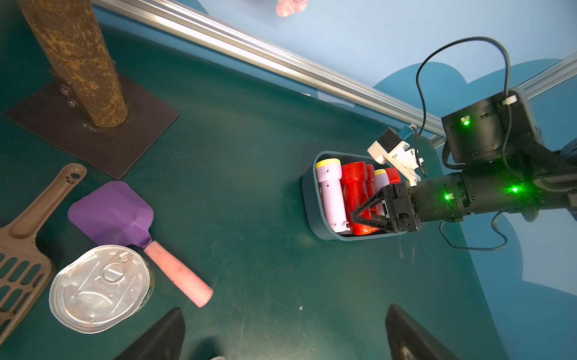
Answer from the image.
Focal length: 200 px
To slide the pink handle located at (185,279) away from the centre of the photo, which side of it should I push, left or right?
right
If the image gets a direction arrow showing which way the pink handle located at (185,279) must move to reach the gripper, does it point left or right?
right
